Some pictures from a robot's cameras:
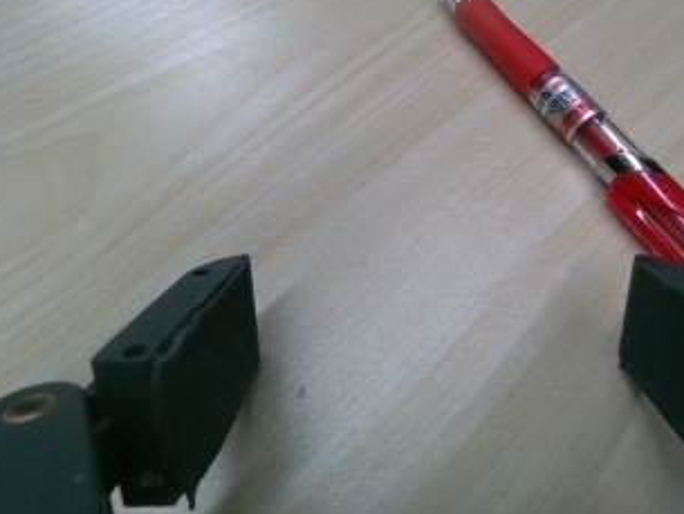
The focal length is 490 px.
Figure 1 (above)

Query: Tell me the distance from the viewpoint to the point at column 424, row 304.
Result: I'd say 4.2 inches.
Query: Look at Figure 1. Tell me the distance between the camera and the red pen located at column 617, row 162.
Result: It's 4.4 inches away.
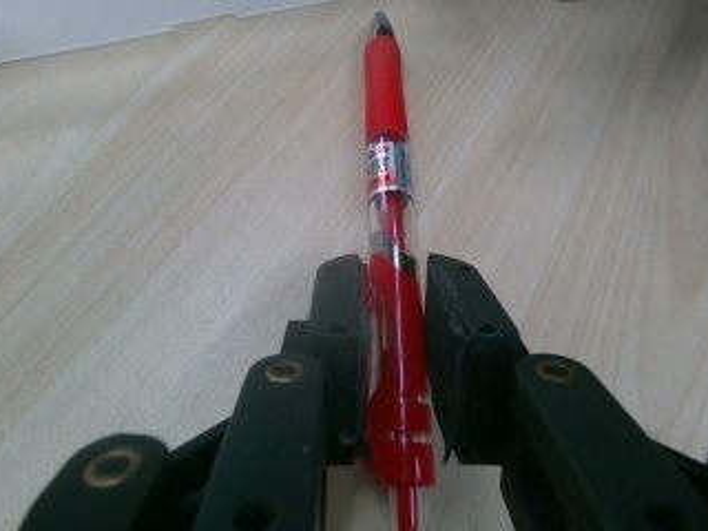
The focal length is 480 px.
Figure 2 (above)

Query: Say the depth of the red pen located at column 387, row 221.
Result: 4.3 inches, roughly.
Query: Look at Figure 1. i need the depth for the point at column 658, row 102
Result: 5.1 inches or so.
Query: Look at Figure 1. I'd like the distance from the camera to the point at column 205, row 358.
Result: 2.8 inches.
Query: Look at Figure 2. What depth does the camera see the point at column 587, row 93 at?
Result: Its depth is about 6.4 inches.
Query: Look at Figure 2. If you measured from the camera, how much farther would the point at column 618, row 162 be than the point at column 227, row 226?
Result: Approximately 1.2 inches.
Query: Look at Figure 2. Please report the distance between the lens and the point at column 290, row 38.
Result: 6.0 inches.
